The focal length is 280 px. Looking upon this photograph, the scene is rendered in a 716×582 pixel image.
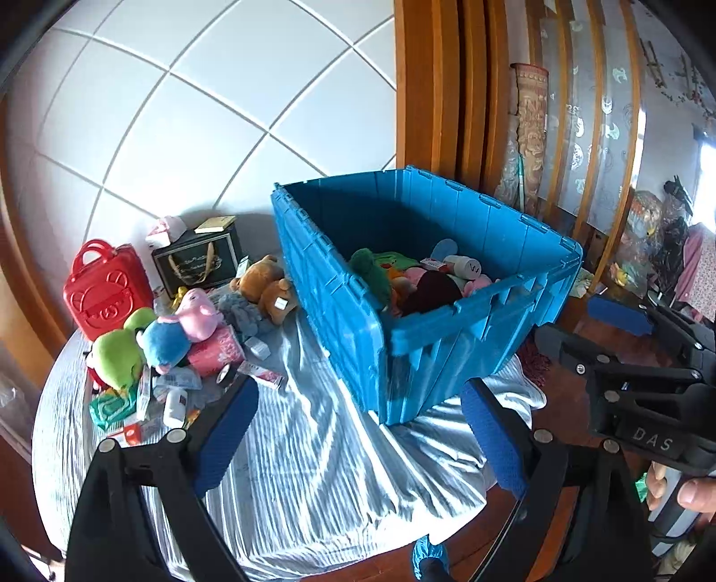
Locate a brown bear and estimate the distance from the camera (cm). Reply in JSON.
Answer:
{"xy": [272, 289], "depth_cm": 63.6}

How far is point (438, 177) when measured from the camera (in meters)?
0.647

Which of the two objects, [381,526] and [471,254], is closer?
[381,526]

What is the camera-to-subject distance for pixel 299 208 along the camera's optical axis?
0.463m

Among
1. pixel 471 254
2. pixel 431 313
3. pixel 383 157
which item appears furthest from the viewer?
pixel 383 157

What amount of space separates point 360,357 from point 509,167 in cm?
128.0

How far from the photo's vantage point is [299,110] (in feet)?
2.309

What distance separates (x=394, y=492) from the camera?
364 mm

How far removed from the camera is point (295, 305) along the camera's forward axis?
66.5 cm

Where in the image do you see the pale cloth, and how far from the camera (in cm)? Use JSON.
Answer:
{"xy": [313, 470], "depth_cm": 40.1}

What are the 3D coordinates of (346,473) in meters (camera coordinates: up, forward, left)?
(-0.288, 0.398, 0.018)

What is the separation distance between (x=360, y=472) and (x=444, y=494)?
0.151 metres

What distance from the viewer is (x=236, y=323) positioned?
1.960 ft

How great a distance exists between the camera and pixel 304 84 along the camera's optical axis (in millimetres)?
653

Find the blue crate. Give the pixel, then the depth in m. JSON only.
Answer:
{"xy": [448, 314], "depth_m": 0.259}

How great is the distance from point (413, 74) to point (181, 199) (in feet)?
2.876

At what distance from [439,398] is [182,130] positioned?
956 millimetres

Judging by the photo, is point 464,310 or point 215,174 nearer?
point 464,310

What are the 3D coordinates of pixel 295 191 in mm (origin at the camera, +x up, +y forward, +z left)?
(286, 662, 159)

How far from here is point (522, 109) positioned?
35.83 inches
